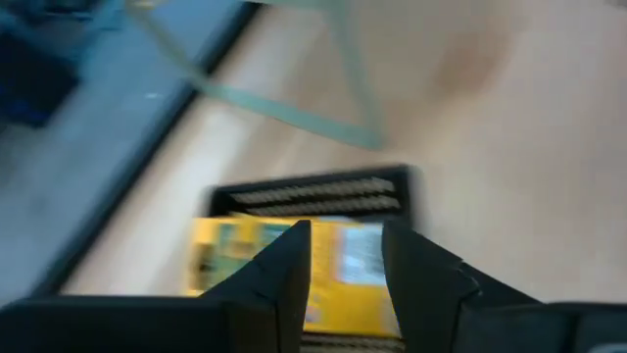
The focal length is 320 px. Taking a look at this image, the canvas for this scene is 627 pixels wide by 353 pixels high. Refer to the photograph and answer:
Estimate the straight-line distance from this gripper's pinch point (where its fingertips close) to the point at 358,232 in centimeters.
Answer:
11.4

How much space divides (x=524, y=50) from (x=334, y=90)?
16.1 cm

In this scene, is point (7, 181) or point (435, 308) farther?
point (7, 181)

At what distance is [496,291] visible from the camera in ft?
0.20

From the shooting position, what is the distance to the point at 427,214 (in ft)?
0.76

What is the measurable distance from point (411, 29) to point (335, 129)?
124 mm

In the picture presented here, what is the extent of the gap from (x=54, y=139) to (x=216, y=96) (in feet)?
7.59

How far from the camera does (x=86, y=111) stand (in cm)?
203.6

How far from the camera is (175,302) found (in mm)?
35

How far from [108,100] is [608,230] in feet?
7.91

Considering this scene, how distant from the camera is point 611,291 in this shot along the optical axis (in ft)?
0.59

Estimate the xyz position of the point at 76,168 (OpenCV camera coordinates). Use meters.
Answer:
(-1.397, -0.067, 1.832)

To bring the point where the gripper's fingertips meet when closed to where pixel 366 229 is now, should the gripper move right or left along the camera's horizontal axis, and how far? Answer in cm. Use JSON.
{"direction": "right", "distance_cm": 2.5}

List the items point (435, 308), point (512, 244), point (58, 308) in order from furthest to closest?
point (512, 244) → point (435, 308) → point (58, 308)

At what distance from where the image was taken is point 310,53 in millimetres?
339

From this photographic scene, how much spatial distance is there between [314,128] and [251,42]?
6.44 inches

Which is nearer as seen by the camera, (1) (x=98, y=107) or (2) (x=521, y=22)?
(2) (x=521, y=22)

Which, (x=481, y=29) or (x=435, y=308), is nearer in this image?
(x=435, y=308)

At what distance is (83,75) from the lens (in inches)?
88.05

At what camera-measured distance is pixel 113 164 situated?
172.4cm

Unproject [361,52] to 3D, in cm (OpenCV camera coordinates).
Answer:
(4.5, -12.6, 31.3)

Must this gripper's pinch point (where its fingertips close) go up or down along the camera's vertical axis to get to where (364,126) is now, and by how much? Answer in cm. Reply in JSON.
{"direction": "up", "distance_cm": 6.6}

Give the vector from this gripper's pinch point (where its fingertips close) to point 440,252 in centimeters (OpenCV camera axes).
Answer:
(2.1, -0.1, -3.0)

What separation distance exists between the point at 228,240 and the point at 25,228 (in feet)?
7.30

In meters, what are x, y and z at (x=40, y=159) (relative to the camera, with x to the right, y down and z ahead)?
(-1.762, -0.130, 2.005)

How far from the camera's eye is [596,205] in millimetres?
197

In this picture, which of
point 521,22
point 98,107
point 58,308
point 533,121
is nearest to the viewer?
point 58,308
